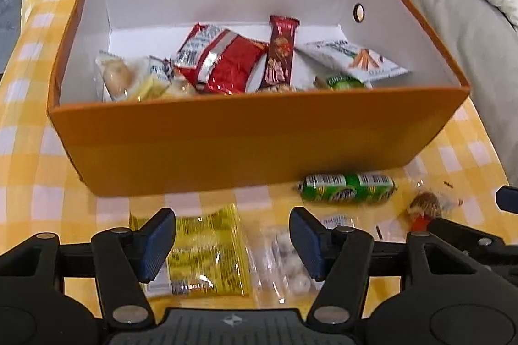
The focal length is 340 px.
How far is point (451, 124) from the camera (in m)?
0.342
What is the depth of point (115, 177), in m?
0.233
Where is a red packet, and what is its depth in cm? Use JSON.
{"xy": [226, 59], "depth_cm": 30.6}
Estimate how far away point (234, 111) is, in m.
0.190
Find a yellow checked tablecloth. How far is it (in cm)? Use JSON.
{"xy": [15, 149], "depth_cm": 26.7}
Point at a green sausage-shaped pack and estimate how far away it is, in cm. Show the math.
Pixel: (348, 188)
Opposite edges: (347, 174), (347, 203)
Apparent size = 203 - 174 = 29 px
Physical size ≈ 2.3 cm
Distance from the camera = focal length * physical size / apparent size = 340 * 2.3 / 29 = 27.0 cm
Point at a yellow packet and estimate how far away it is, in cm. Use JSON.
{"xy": [206, 254], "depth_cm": 23.1}
